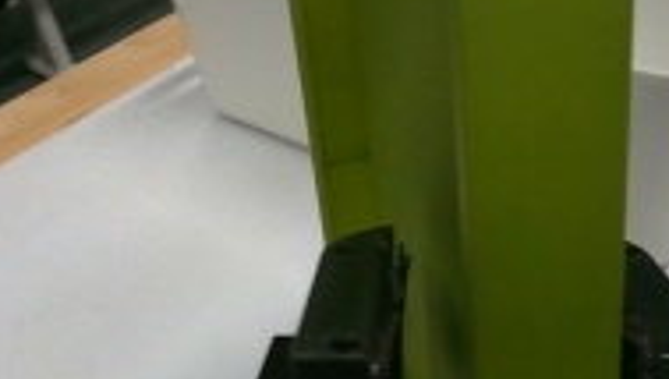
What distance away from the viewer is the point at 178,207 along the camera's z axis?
1.235 ft

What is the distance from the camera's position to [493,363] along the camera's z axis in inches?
2.82

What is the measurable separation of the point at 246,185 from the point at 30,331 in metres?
0.117

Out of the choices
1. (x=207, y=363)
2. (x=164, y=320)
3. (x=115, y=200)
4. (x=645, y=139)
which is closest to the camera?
(x=645, y=139)

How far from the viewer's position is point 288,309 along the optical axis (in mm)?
311

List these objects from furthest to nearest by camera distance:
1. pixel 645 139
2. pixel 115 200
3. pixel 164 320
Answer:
pixel 115 200
pixel 164 320
pixel 645 139

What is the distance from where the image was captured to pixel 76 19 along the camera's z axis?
218.1 cm

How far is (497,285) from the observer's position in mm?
69

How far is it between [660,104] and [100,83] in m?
0.387

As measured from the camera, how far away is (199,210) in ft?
1.221

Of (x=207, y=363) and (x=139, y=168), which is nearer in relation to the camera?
(x=207, y=363)

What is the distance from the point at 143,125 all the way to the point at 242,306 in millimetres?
163

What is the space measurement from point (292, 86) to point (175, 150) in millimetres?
84

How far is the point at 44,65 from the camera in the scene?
1.902 metres

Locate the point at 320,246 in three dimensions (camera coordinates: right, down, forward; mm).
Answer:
(-6, 25, 339)

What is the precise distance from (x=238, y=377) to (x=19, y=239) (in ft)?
0.488

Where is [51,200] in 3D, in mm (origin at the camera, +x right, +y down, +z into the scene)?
(-139, 6, 397)

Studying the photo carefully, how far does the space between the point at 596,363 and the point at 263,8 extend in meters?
0.299

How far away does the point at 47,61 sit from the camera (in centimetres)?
187.9

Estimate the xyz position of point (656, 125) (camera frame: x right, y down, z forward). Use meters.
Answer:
(0.106, -0.021, 0.247)

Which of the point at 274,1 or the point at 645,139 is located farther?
the point at 274,1

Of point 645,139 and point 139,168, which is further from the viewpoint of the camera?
point 139,168

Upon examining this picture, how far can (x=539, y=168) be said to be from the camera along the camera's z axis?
66 mm
